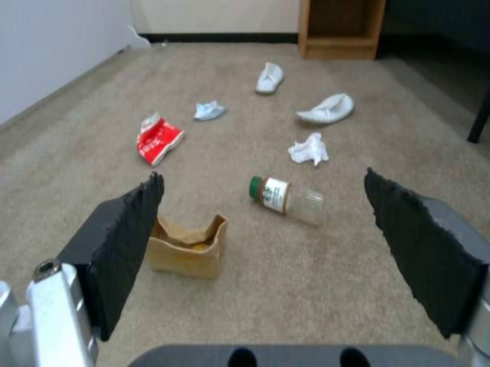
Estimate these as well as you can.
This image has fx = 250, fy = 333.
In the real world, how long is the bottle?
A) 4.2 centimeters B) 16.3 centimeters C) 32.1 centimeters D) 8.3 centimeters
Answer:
B) 16.3 centimeters
